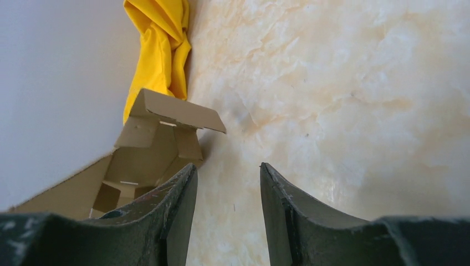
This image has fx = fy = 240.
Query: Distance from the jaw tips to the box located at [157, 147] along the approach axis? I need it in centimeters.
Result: About 9.9 centimeters
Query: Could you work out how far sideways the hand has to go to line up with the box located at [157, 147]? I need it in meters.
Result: 0.091 meters to the left
